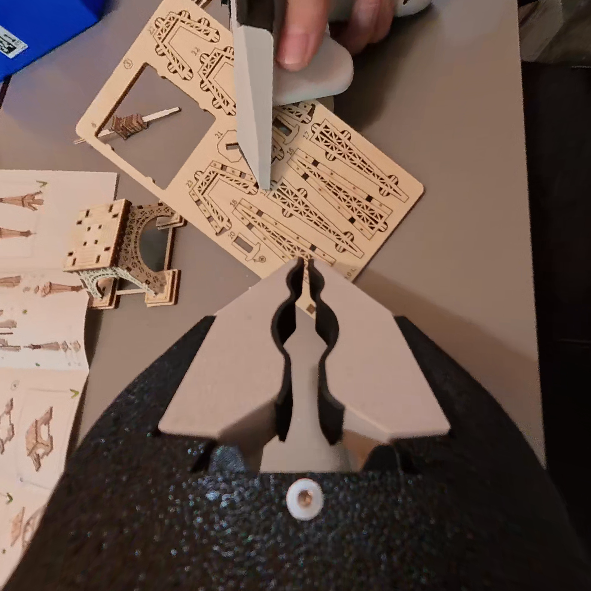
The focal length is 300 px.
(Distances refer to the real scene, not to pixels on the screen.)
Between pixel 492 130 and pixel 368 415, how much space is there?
160mm

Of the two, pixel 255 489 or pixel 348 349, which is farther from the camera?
pixel 348 349

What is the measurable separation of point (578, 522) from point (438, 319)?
0.432ft

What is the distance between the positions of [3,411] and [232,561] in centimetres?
30.0

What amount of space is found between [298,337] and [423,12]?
0.211 meters

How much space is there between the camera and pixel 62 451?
22.0 cm

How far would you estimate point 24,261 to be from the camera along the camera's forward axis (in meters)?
0.255

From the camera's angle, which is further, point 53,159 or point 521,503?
point 53,159

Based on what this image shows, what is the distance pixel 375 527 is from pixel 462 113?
0.189 m

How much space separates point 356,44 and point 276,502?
21.5 centimetres

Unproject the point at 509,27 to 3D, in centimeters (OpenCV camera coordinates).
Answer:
(11.5, -14.3, 15.5)

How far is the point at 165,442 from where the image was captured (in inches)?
2.51

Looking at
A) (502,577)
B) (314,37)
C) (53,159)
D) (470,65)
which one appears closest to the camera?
(502,577)

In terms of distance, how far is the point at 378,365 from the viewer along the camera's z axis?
0.079 metres

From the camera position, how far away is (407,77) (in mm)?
174

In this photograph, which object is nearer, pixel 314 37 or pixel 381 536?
pixel 381 536

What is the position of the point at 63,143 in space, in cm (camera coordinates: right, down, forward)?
(-24.4, -16.1, 32.8)

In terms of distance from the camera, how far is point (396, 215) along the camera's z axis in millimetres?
156

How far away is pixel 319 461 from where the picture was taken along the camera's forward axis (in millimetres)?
150

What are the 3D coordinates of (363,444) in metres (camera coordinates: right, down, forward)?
(0.016, 0.034, 0.069)

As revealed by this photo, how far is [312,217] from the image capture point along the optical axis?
0.159 metres

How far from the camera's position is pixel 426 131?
163 mm

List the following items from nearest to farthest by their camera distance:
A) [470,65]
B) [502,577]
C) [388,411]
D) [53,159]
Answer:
[502,577]
[388,411]
[470,65]
[53,159]
